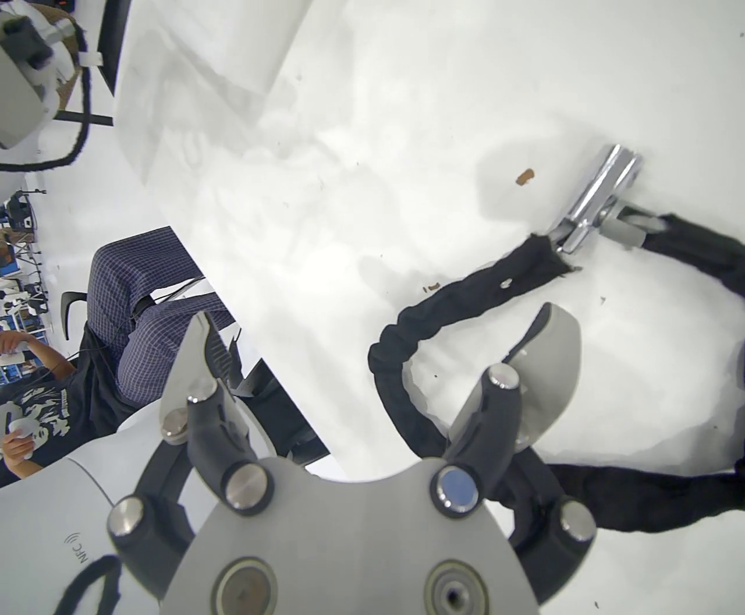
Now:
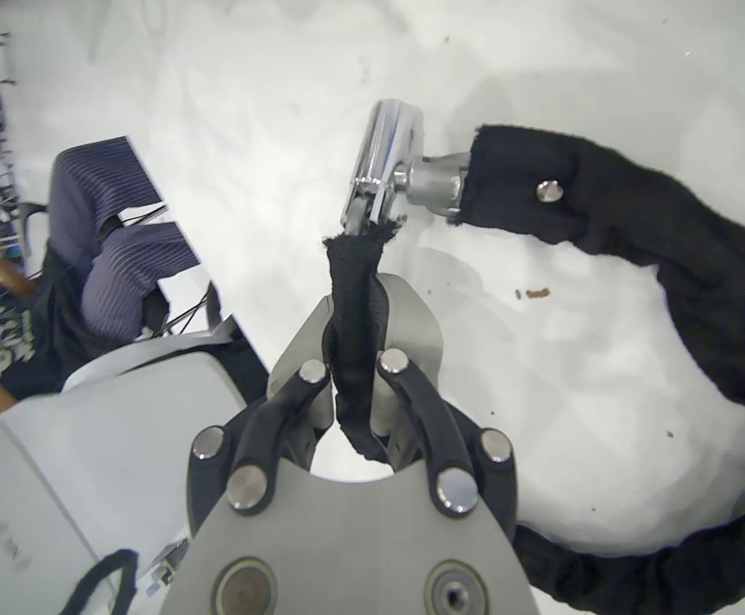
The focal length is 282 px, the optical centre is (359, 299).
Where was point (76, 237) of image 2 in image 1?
[112, 318]
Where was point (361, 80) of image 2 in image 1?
[322, 188]
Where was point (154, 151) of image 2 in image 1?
[195, 240]
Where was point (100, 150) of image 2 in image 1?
[133, 242]
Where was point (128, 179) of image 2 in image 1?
[158, 264]
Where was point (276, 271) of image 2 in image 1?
[285, 309]
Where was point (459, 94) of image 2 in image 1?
[372, 190]
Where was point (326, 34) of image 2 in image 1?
[300, 165]
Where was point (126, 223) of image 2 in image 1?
[156, 301]
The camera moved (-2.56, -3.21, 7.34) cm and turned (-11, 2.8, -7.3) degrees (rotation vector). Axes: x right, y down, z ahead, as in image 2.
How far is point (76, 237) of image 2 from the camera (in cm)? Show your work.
In image 1: (112, 318)
Lens distortion: too large to triangulate
Estimated depth ≈ 78.9 cm
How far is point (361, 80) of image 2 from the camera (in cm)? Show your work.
In image 1: (322, 188)
Lens distortion: too large to triangulate
Estimated depth ≈ 11.5 cm
